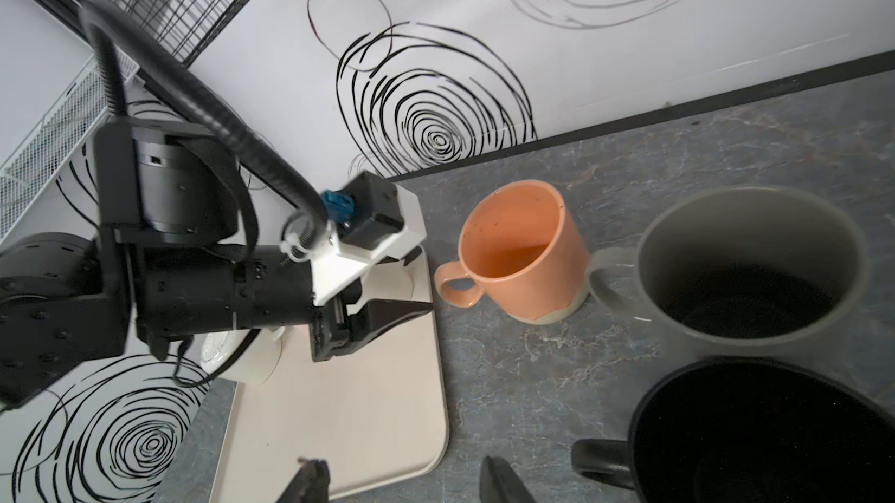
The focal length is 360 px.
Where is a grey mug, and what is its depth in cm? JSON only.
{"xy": [752, 261], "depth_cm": 20.4}
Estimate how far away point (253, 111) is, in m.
0.705
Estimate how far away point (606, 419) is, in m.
0.268
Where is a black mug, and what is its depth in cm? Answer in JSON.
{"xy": [773, 479], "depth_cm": 19.9}
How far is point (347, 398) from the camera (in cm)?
44.1
